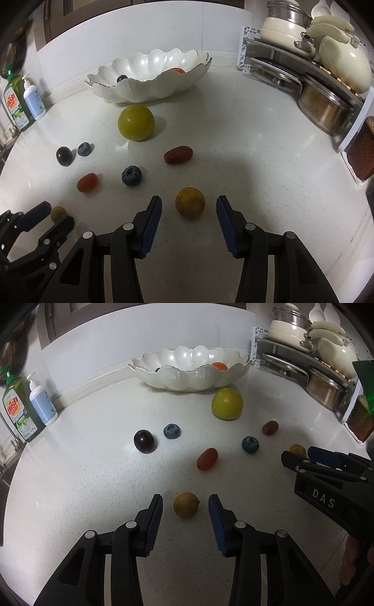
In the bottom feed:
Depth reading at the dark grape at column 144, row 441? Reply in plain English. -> It's roughly 164 millimetres from the lens.
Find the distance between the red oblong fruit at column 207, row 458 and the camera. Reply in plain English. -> Roughly 150 millimetres from the viewpoint.
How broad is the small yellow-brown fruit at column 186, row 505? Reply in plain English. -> Probably around 21 millimetres.
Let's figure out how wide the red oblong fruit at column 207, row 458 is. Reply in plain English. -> I'd estimate 18 millimetres.
